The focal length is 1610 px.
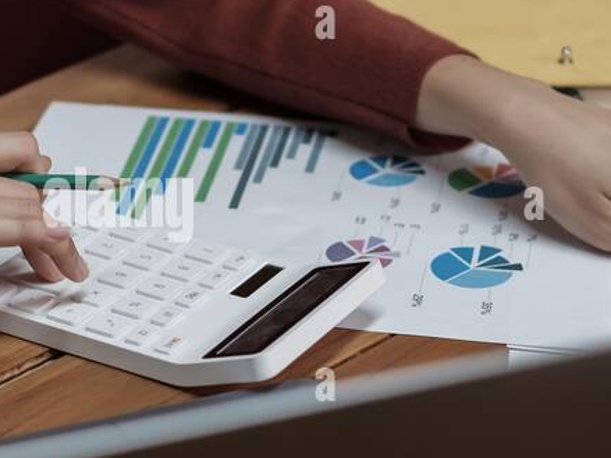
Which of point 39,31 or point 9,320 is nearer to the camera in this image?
point 9,320

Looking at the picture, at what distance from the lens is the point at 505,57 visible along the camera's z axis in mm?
1278

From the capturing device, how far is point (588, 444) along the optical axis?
577mm

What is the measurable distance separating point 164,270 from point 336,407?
1.57 ft

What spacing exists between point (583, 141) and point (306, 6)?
0.27 metres

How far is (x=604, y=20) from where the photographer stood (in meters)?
1.32

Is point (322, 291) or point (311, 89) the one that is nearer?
point (322, 291)

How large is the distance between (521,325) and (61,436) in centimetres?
50

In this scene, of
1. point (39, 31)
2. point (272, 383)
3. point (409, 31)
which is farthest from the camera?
point (39, 31)

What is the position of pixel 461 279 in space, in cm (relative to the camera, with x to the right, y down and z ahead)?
(10, 3, 102)

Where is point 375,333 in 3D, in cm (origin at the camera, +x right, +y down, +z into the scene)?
(4, 6, 97)

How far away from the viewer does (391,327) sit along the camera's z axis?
0.97 meters

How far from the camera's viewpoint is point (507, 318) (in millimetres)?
979

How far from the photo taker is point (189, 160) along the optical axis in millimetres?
1158

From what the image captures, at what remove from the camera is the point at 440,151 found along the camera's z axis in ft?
3.87

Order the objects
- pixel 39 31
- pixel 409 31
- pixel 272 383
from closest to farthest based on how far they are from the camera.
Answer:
pixel 272 383, pixel 409 31, pixel 39 31

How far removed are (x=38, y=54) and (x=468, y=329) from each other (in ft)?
4.68

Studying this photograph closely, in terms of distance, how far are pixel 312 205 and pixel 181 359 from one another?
22 cm

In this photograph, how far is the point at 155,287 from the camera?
98 cm

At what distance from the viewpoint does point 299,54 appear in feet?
3.99

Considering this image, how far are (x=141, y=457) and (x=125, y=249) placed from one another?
1.70 feet

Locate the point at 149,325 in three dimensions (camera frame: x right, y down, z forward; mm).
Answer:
(-92, 57, 949)
